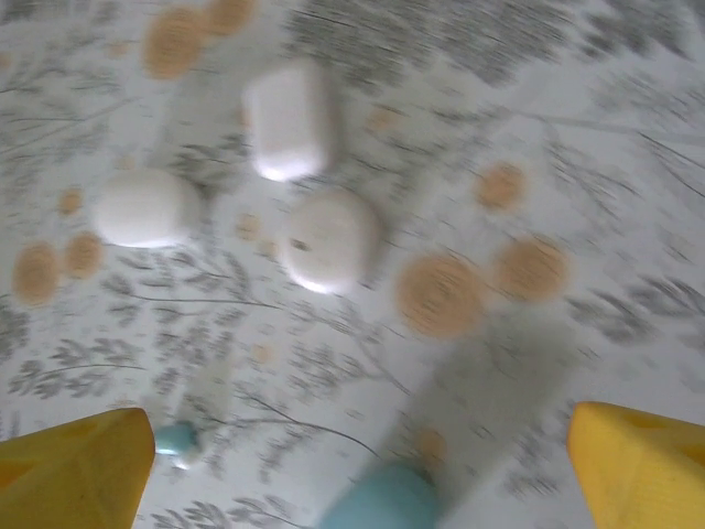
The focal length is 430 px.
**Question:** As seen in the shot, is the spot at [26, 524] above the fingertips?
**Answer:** no

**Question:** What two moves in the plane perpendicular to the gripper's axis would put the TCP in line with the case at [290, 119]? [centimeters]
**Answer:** 3.1 cm left; 4.8 cm up

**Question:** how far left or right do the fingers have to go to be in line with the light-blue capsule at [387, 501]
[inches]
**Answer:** 0.5 in right

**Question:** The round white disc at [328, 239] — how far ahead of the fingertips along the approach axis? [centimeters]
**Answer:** 11.0 cm

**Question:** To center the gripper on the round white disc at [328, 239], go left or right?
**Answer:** left

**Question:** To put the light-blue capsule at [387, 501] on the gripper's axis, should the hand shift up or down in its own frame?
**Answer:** down

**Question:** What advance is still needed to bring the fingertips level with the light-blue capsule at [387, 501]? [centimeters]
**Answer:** 4.4 cm

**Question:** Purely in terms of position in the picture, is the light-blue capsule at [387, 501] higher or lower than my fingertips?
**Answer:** lower

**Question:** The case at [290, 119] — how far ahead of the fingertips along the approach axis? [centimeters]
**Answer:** 14.5 cm

